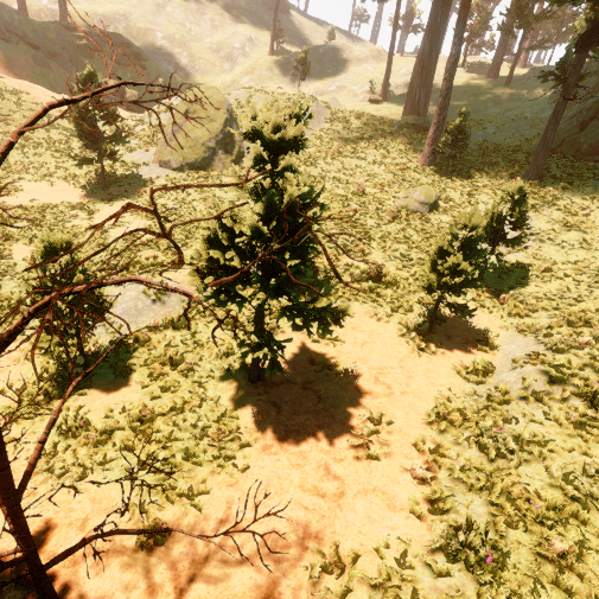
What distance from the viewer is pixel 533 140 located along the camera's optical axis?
28523 mm

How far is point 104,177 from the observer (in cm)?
2251

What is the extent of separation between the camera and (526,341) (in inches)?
432

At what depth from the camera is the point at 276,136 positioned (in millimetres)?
6356

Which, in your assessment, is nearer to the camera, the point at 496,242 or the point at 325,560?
the point at 325,560

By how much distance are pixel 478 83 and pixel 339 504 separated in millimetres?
46399

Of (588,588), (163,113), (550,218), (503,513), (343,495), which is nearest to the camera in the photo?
(588,588)

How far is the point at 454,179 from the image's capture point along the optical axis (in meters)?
23.1

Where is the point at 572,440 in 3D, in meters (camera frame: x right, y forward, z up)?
(5.17, 7.30, -2.70)

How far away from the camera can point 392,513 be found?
6404mm

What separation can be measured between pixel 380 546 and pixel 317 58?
6006 cm

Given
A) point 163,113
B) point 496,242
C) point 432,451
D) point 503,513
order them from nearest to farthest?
point 503,513
point 432,451
point 496,242
point 163,113

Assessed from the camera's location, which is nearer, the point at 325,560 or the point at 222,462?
the point at 325,560

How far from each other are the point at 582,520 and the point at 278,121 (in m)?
7.77

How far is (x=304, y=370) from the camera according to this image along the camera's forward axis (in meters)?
9.79

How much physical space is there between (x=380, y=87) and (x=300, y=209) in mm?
43835

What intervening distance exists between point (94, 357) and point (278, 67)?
175 ft

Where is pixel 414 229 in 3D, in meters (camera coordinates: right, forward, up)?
(5.02, 17.04, 3.04)

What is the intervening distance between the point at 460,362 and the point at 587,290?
6112 mm

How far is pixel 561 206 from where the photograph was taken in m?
17.8

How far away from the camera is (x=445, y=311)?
12643 millimetres

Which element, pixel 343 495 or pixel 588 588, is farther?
pixel 343 495

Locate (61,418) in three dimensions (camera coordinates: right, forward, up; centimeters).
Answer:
(-527, 808, -263)
